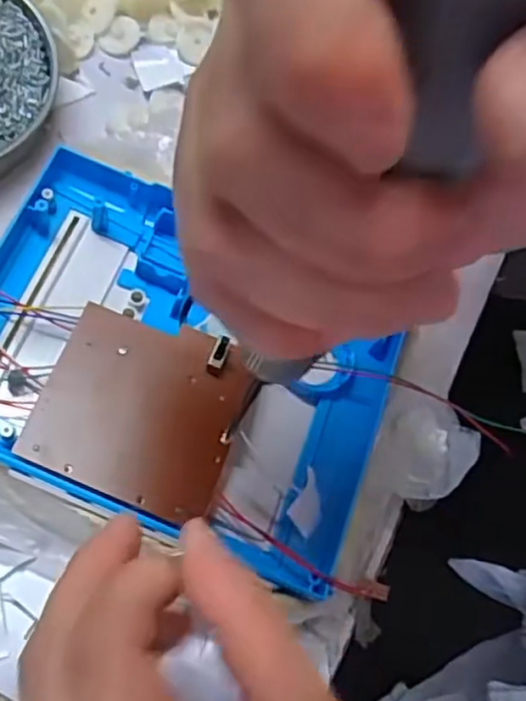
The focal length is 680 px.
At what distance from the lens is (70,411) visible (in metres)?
0.245

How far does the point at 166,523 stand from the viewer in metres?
0.234

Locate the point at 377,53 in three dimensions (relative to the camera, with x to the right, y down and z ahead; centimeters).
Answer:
(1.4, -4.0, 9.8)

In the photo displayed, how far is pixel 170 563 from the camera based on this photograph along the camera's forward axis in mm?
177

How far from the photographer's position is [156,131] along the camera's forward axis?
1.113 feet

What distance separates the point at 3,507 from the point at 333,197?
177mm

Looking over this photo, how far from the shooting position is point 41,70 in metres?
0.334

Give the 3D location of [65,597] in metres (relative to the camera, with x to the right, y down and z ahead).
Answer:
(-0.051, 0.064, 0.167)

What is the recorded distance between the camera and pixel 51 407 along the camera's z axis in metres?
0.244

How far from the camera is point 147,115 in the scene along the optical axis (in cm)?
35.3

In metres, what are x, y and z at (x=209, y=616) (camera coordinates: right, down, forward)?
(-0.014, 0.068, 0.171)

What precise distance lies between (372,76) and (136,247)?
0.202 m

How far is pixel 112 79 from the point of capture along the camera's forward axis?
1.189 feet

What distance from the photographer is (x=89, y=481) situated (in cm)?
23.4
